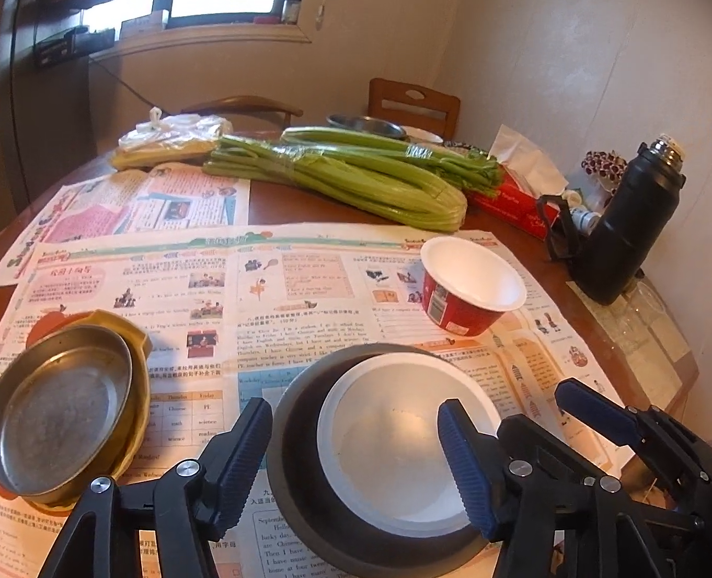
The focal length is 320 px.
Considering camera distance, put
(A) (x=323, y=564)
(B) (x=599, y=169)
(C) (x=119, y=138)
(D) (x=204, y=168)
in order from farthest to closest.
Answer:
(C) (x=119, y=138)
(B) (x=599, y=169)
(D) (x=204, y=168)
(A) (x=323, y=564)

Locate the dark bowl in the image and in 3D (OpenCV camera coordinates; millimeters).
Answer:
[291,464], at (-32, 86, 140)

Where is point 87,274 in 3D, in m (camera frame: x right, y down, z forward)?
(-0.279, -0.024, 0.251)

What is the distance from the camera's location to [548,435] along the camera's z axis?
10.2 cm

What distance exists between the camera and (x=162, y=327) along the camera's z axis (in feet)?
0.753

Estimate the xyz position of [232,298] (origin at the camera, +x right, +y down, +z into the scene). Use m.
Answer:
(-0.107, 0.007, 0.268)

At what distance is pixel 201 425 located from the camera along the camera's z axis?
18.0 cm

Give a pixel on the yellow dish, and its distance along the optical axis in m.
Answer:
[139, 396], 0.141 m

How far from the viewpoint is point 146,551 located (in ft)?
0.351

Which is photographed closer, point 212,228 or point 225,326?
point 225,326

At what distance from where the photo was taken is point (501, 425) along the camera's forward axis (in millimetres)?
117

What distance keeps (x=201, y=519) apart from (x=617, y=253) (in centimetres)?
53.5

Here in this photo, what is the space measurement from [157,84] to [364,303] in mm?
1313

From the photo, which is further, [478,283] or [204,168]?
[204,168]

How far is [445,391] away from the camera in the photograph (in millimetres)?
193

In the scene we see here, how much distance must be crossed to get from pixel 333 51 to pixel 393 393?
1395 millimetres

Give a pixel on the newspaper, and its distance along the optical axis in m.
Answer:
(207, 287), 0.272 m

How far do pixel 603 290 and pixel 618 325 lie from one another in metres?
0.061

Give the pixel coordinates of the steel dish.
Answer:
[58, 412]

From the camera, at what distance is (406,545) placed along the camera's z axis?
0.377ft

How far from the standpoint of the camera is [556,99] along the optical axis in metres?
0.765

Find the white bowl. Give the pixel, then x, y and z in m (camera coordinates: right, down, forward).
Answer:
(406,449), at (0.034, 0.106, 0.195)
